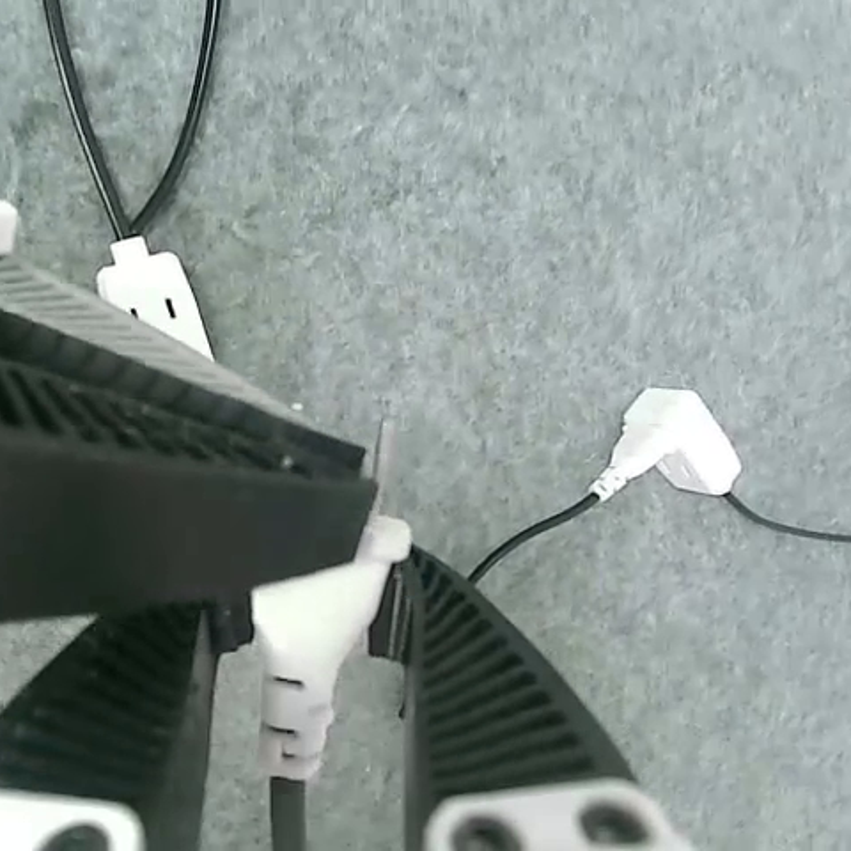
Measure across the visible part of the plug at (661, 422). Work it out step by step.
True size ≈ 4.0 cm
Endpoints: (660, 388), (665, 476)
Size in pixels = sqrt((665 - 660)^2 + (476 - 388)^2) = 88 px
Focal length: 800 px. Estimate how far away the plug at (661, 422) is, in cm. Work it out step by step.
Distance = focal length * true size / size in pixels = 800 * 4.0 / 88 = 36.4 cm
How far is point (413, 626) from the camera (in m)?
0.106
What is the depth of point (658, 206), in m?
0.360
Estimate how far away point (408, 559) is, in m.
0.121
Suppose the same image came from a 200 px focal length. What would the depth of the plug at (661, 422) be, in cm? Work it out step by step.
Distance = focal length * true size / size in pixels = 200 * 4.0 / 88 = 9.1 cm
